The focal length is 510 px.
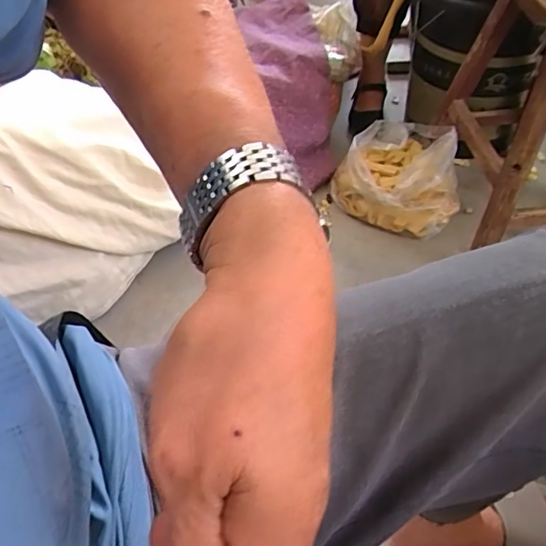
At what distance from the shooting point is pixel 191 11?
20.3 centimetres

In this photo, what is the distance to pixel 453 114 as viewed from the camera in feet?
3.38

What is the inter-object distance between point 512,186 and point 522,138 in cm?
9.4

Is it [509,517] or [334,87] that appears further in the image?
[334,87]

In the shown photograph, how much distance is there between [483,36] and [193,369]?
0.98m

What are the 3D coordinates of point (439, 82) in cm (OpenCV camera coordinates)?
(36.5, -41.7, 110.8)

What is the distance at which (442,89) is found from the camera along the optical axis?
1.12 metres

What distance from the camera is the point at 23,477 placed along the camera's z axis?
0.608ft

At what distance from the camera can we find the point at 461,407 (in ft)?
1.01

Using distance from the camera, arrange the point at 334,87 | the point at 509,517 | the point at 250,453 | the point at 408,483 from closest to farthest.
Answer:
the point at 250,453
the point at 408,483
the point at 509,517
the point at 334,87

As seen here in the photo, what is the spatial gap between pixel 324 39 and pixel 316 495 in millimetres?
1208

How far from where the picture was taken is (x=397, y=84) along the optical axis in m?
1.51

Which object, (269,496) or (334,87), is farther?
(334,87)

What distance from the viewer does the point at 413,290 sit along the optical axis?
1.072 feet

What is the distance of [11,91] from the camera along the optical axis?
0.89 metres

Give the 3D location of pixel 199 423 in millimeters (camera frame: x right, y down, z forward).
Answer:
(-21, 44, 148)

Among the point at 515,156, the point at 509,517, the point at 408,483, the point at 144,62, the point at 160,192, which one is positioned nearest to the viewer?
the point at 144,62

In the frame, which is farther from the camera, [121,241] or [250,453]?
[121,241]

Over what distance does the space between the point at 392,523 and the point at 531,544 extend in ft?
1.27

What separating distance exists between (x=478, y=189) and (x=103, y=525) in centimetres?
110.6

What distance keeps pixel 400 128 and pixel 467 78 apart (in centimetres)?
16.3

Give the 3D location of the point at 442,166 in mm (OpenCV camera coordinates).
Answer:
(345, -217, 1031)

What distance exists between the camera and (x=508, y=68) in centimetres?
102.5
